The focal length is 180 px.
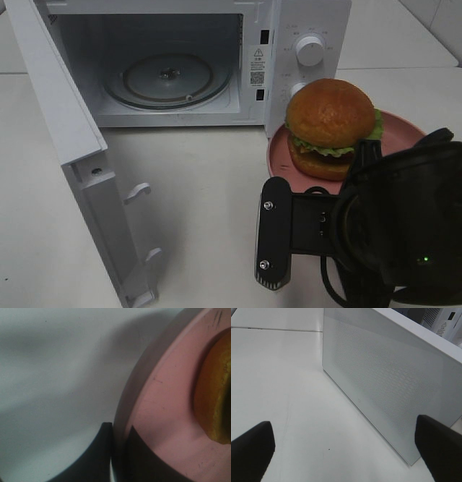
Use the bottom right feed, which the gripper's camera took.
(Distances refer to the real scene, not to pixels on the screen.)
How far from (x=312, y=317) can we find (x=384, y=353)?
22.87 inches

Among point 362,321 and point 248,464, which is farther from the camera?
point 362,321

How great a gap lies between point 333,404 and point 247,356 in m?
0.333

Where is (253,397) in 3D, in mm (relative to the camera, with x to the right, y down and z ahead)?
(-235, 28, 458)

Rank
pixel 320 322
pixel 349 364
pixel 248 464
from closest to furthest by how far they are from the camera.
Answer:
pixel 248 464, pixel 349 364, pixel 320 322

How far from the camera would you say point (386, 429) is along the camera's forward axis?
370 millimetres

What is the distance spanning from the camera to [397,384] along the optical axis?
0.929ft

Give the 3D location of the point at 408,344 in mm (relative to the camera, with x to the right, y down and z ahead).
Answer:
(82, -55, 233)

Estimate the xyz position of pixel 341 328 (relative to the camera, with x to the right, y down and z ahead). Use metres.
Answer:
(-0.010, -0.116, 0.359)

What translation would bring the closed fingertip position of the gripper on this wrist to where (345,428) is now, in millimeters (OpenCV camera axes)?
(-1, 64, 290)

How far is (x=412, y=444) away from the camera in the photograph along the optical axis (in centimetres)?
31.3

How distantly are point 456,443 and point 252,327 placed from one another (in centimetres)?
76.6

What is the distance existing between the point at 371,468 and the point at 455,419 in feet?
0.650

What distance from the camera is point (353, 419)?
16.84 inches

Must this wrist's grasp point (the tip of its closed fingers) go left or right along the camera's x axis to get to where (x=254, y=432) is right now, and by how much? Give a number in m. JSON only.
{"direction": "left", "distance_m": 0.050}

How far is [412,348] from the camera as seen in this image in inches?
9.11

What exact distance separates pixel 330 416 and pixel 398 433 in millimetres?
166

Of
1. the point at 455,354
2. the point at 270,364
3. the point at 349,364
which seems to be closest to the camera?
the point at 455,354

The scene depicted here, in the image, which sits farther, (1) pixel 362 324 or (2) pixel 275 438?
(2) pixel 275 438

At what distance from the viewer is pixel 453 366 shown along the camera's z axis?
0.195 metres

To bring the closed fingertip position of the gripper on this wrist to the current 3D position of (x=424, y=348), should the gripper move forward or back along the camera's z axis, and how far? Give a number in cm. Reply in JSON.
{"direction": "forward", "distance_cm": 9.4}

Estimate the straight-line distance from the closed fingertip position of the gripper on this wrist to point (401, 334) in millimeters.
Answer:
170

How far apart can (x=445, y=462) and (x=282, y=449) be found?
346 millimetres

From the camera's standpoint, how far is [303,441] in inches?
15.15

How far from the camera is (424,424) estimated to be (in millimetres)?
109

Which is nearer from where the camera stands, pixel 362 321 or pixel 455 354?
pixel 455 354

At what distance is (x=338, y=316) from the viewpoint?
1.143 ft
